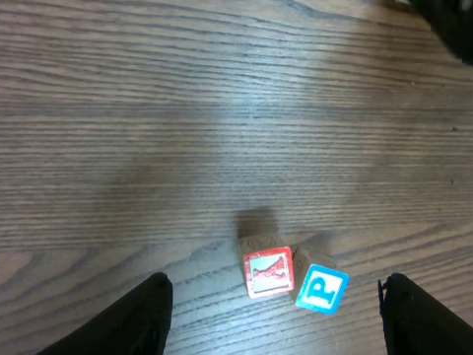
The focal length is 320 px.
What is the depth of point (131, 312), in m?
0.071
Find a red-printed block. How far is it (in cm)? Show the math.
Pixel: (269, 276)
Edge pixels: (246, 276), (292, 268)
Apparent size = √((292 − 246)² + (276 − 268)²) = 47 px
True size ≈ 2.9 cm
Distance from the camera = focal length × true size / apparent size = 320 × 2.9 / 47 = 19.7 cm
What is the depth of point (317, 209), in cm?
23.2
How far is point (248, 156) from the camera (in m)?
0.215
